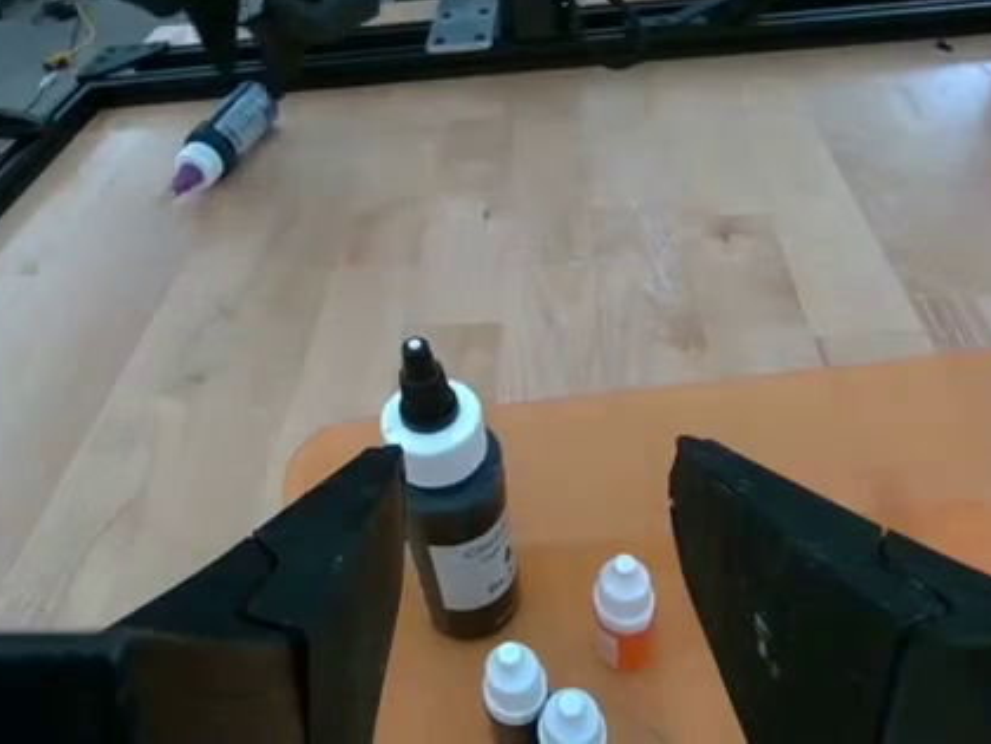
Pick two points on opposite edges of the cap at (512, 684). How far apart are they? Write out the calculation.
Physical size ~ 1.7 cm
Endpoints: (484, 684), (546, 684)
Apparent size = 546 - 484 = 62 px
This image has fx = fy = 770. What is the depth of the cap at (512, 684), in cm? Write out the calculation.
Distance = focal length * physical size / apparent size = 770 * 1.7 / 62 = 21.1 cm
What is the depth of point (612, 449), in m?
0.245
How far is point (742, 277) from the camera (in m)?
0.373
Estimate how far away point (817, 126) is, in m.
0.469
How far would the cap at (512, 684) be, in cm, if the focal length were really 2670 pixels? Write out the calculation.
Distance = focal length * physical size / apparent size = 2670 * 1.7 / 62 = 73.2 cm
